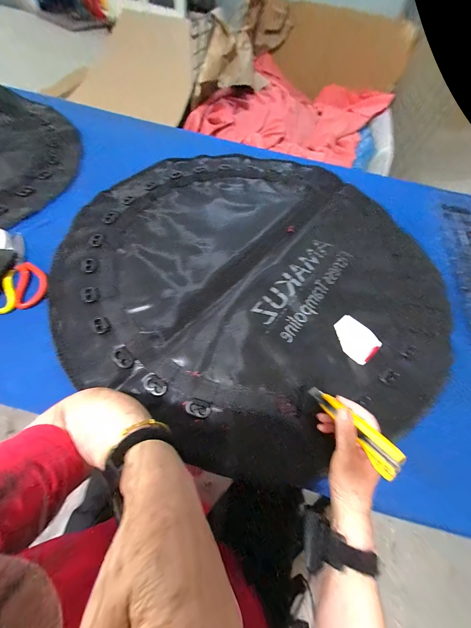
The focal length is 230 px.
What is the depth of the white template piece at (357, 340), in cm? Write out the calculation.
Opposite edges: (337, 321), (373, 356)
Actual size across the view: about 10.7 cm
Apparent size = sqrt((373 - 337)^2 + (356 - 321)^2) = 50 px
Depth = focal length * actual size / apparent size = 230 * 10.7 / 50 = 49.2 cm
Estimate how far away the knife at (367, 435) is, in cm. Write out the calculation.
Opposite edges: (313, 387), (399, 472)
Actual size across the view: about 18.4 cm
Apparent size = sqrt((399 - 313)^2 + (472 - 387)^2) = 121 px
Depth = focal length * actual size / apparent size = 230 * 18.4 / 121 = 35.0 cm
